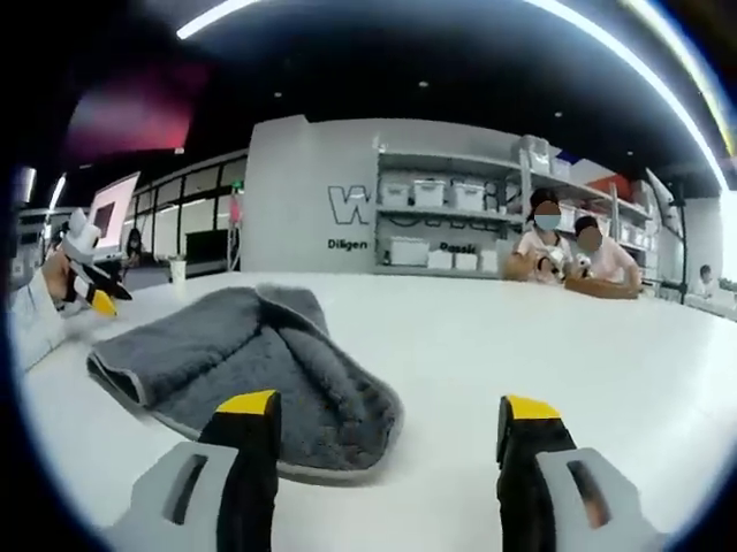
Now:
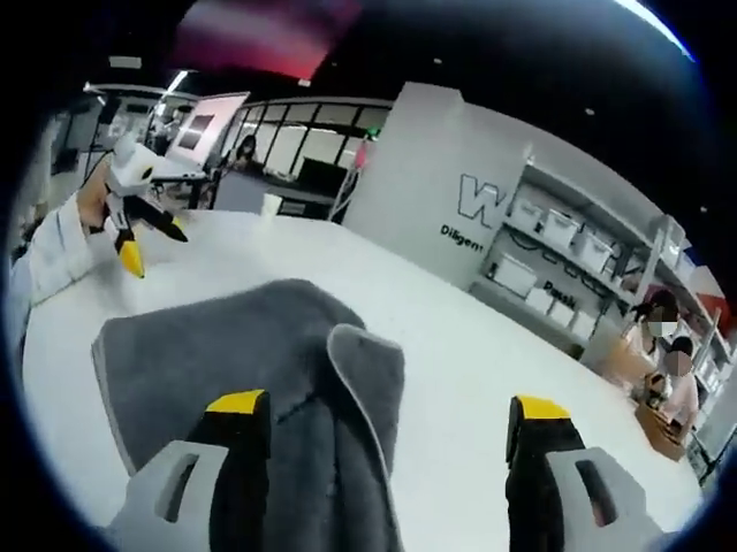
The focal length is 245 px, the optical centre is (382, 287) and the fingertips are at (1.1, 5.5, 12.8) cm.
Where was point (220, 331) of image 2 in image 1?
[183, 322]
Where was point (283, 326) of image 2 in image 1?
[225, 306]
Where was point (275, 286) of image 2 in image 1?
[211, 296]
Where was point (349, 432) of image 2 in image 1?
[299, 332]
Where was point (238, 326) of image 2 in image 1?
[194, 316]
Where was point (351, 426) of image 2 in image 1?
[298, 329]
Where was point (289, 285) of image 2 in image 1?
[219, 292]
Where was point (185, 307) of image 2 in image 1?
[150, 323]
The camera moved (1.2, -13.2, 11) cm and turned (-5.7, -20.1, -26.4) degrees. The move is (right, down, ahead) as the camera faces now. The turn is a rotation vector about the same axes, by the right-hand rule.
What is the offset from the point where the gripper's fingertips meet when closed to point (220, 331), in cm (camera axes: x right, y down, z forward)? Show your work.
Same point in image 1: (183, 322)
Lens distortion: too large to triangulate
Estimated depth ≈ 21.6 cm
Right of the camera ≈ -17.3 cm
Down from the camera ≈ 4.8 cm
From the fingertips = (right, down, depth) - fingertips = (-17.3, 4.8, 21.6) - (1.1, 5.5, 12.8) = (-18.4, -0.7, 8.8) cm
Between the fingers? no
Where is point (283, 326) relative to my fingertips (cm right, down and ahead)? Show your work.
Same point in image 1: (225, 306)
Lens distortion: too large to triangulate
Estimated depth ≈ 26.6 cm
Right of the camera ≈ -11.5 cm
Down from the camera ≈ 4.5 cm
From the fingertips = (right, down, depth) - fingertips = (-11.5, 4.5, 26.6) - (1.1, 5.5, 12.8) = (-12.6, -1.0, 13.8) cm
Between the fingers? no
